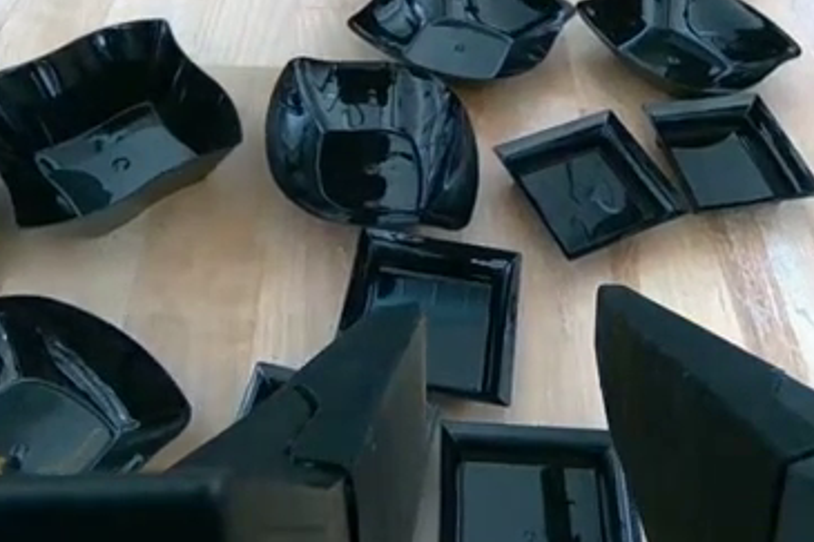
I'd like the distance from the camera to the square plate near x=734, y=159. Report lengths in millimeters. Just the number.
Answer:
333
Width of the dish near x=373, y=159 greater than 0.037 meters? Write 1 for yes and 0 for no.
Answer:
1
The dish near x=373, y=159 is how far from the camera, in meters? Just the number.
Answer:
0.295
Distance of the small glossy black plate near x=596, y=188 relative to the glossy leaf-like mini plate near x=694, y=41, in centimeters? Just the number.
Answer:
11.2
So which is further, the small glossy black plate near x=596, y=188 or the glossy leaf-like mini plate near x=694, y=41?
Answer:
glossy leaf-like mini plate
